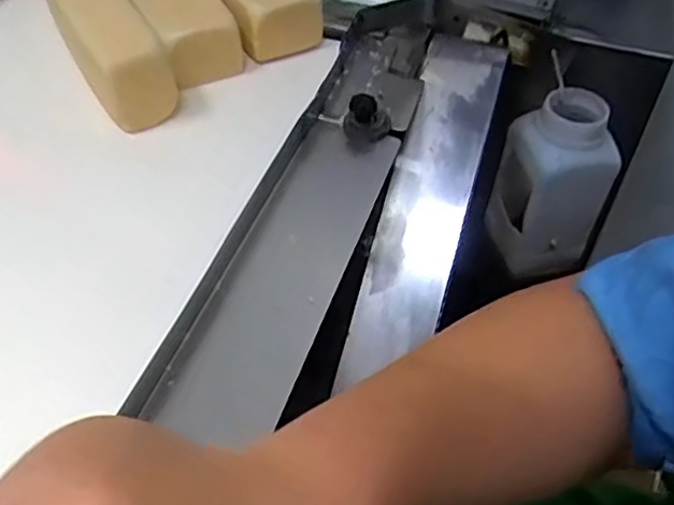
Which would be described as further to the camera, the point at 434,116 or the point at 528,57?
the point at 528,57

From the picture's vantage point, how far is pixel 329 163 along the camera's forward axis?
1.948 feet

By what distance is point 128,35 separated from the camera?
57.0 centimetres

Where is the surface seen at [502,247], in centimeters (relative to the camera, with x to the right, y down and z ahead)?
(19.2, -0.6, 79.8)

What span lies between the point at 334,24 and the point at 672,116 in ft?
2.24

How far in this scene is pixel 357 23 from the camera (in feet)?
2.17

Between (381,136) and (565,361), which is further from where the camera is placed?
(381,136)

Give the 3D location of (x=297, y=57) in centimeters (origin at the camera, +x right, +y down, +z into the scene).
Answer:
(-3.9, -19.3, 67.8)

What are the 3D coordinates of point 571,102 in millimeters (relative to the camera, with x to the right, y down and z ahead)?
(241, -155, 706)

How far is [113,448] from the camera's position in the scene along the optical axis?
211 millimetres

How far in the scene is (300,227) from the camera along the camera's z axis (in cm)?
58.9

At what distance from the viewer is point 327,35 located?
27.72 inches

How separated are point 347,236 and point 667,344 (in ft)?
1.12

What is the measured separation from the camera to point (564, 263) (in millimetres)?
821

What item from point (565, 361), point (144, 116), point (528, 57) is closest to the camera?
point (565, 361)

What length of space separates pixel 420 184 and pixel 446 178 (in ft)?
0.08

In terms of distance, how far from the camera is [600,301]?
32.4 cm

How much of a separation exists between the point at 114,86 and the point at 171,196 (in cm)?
10.0

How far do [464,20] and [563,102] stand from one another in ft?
0.44

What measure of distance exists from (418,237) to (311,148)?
0.13 meters

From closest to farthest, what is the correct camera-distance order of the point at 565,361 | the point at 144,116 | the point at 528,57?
the point at 565,361 → the point at 144,116 → the point at 528,57

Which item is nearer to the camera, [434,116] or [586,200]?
[434,116]

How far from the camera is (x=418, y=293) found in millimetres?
610
